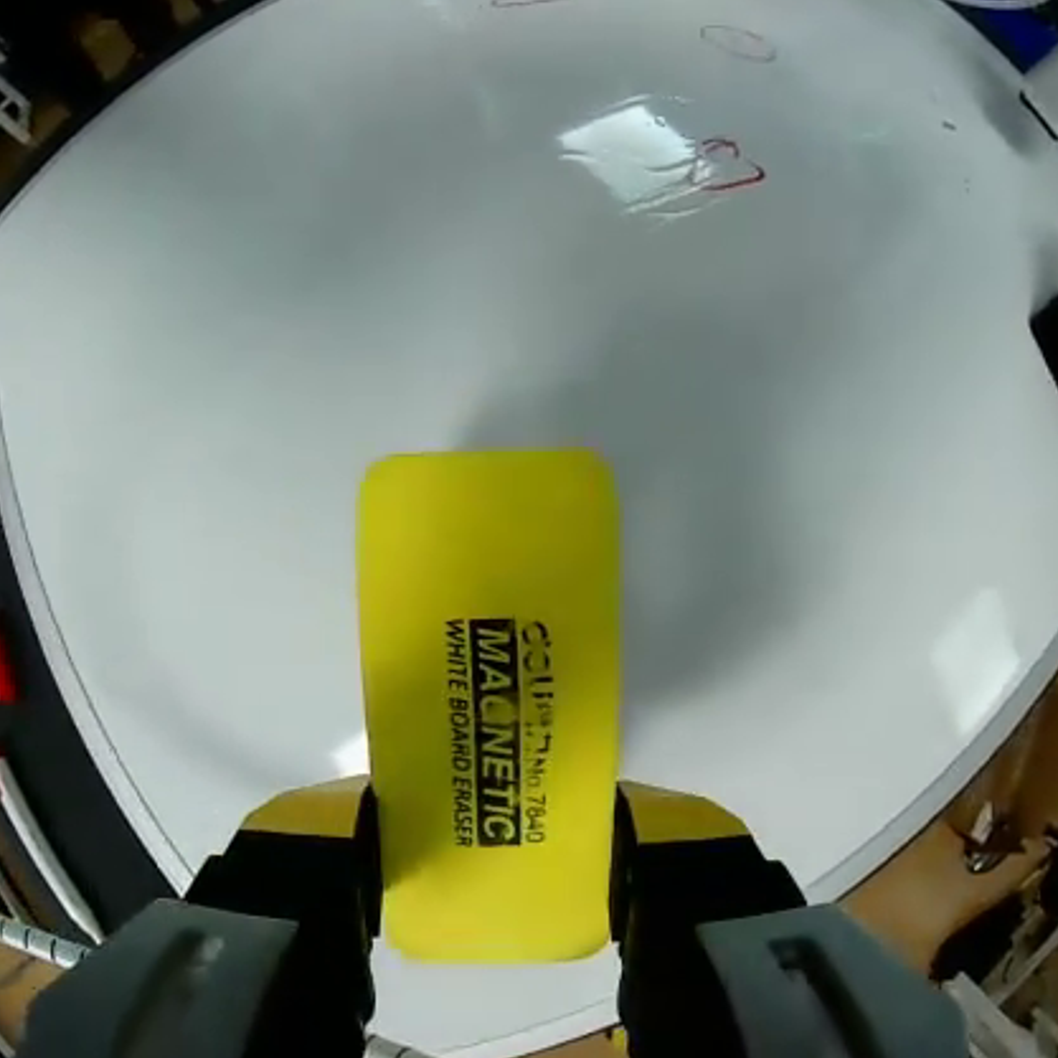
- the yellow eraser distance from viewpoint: 90 mm
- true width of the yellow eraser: 43 mm
